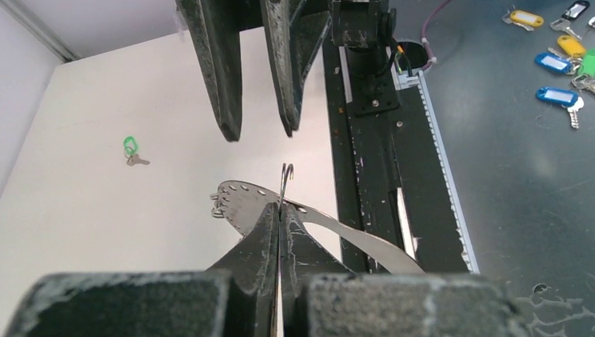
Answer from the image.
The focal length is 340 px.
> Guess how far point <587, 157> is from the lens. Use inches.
17.7 inches
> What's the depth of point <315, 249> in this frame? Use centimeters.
9.4 centimeters
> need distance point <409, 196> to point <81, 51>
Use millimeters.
933 millimeters
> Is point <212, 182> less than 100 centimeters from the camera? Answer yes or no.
yes
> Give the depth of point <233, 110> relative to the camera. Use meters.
0.132 meters
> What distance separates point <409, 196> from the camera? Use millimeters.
481 millimeters
